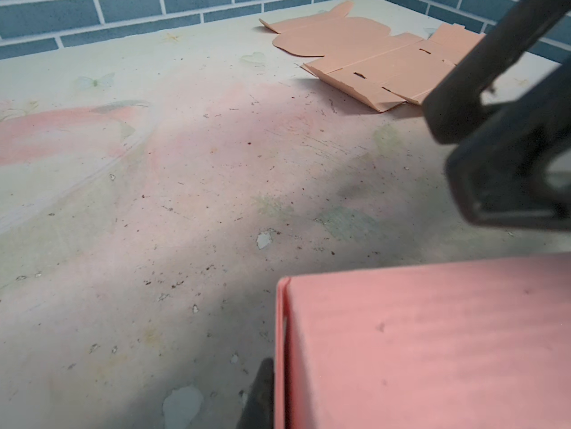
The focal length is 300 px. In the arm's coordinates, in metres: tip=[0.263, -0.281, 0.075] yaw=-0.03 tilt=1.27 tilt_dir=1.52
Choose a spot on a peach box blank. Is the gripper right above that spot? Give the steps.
Peach box blank: at (567, 345)
Going straight down, the gripper lands at: (284, 371)
Offset right in the image ≈ 0.054 m
Offset up in the image ≈ -0.008 m (as if seen from straight overhead; perspective puts the point's pixel above the landing spot)
Image right, in the arm's axes = (cos(yaw), sin(yaw)) = (cos(-0.03), sin(-0.03)) = (1.000, -0.030)
Image up, in the arm's axes = (-sin(yaw), cos(yaw)) = (0.030, 1.000)
Move = offset right × image right + offset up × image up = 0.054 × (1.000, -0.030) + (-0.008) × (0.030, 1.000) = (0.054, -0.010) m
Goal = tip + move = (0.263, -0.281) + (0.054, -0.010) = (0.317, -0.291) m
Length of the move = √(0.054² + (-0.010)²) = 0.055 m
Lined up (within 0.02 m)? 0.055 ≥ 0.02, so no
